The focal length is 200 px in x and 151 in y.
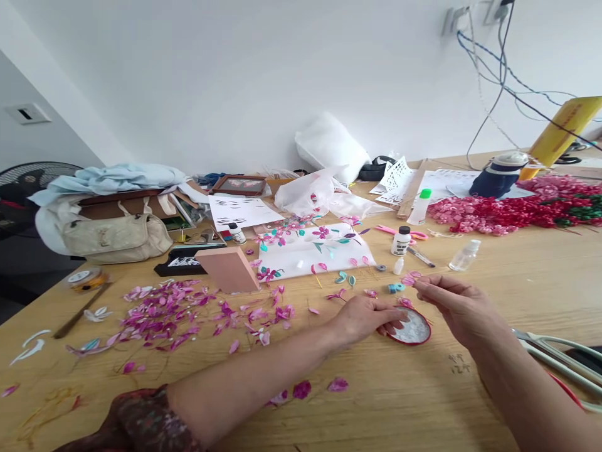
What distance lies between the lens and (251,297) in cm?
40.6

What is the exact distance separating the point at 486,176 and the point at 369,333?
0.713m

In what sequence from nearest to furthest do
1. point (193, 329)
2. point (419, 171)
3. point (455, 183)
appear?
point (193, 329) < point (455, 183) < point (419, 171)

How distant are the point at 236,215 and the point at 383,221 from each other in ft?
1.548

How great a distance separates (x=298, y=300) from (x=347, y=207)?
0.452 m

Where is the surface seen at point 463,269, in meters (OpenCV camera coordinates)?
(0.338, 0.120, 0.416)

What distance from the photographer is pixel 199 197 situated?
696 mm

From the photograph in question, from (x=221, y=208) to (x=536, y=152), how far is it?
1247 mm

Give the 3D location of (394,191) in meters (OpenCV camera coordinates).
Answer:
(0.378, -0.189, 0.803)

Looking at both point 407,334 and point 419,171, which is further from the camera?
point 419,171

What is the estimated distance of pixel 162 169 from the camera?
597mm

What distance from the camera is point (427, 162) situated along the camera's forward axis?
3.608 feet

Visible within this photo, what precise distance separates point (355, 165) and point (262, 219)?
61.3cm

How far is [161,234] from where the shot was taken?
0.587 m

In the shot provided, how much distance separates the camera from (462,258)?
1.334 ft

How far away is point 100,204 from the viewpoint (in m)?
0.571

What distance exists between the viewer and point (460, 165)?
3.292 feet

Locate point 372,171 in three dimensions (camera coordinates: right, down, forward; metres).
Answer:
(0.340, -0.348, 0.942)

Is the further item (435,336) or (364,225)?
(364,225)

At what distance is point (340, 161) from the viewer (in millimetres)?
925

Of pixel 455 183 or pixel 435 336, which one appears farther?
pixel 455 183

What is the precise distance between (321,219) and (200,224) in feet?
1.504

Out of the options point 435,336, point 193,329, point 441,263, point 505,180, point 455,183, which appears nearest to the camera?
point 435,336
